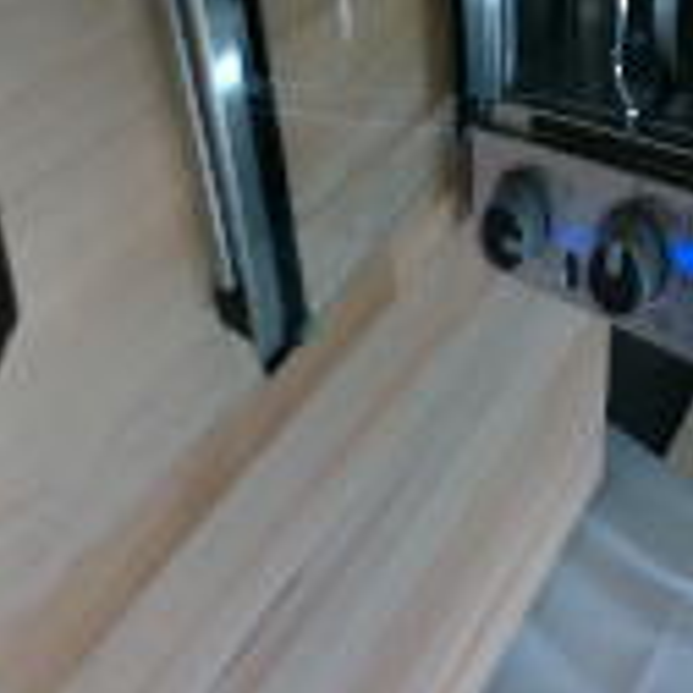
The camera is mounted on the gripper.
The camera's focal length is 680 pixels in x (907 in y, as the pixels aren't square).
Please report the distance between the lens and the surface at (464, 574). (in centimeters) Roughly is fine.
57 cm
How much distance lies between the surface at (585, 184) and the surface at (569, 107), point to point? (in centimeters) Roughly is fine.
3 cm
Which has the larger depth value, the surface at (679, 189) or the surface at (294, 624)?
the surface at (294, 624)
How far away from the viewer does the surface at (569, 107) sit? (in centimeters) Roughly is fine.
37 cm
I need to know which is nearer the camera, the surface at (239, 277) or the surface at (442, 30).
the surface at (239, 277)
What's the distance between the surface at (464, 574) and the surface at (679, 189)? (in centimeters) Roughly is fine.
32 cm
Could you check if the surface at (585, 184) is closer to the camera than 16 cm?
no
